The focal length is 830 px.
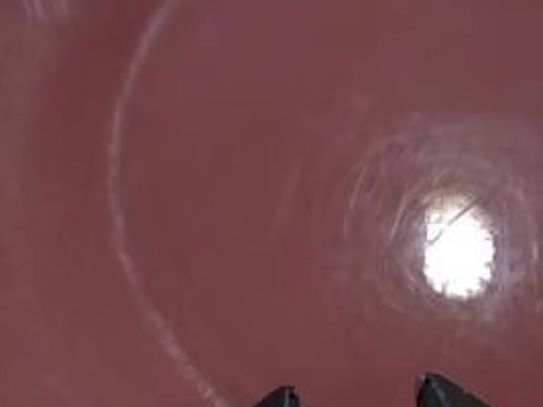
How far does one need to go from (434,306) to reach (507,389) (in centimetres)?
1.6

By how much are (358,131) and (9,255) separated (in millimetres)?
58

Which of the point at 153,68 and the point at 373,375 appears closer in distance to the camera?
the point at 373,375

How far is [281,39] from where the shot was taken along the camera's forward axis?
0.497 ft

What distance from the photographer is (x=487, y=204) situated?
133 millimetres

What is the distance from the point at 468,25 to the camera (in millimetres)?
154

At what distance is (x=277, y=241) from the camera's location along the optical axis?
13.0cm

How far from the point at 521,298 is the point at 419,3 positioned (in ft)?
0.20

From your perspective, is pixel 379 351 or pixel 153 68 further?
pixel 153 68

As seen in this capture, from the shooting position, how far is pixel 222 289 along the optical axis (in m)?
0.13

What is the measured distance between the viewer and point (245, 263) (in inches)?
5.03

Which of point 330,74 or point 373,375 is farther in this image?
point 330,74

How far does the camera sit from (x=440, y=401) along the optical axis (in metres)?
0.09

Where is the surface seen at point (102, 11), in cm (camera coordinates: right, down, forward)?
(-2.8, -3.2, 15.0)

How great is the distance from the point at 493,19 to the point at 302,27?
0.03 metres

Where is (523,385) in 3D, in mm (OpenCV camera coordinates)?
(36, 26, 116)

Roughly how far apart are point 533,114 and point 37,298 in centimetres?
8.5

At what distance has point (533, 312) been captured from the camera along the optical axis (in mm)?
122

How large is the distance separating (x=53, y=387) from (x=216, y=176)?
4.4 cm

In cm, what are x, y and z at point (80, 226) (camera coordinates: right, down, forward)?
(-2.9, 0.4, 13.0)

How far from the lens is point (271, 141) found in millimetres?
140
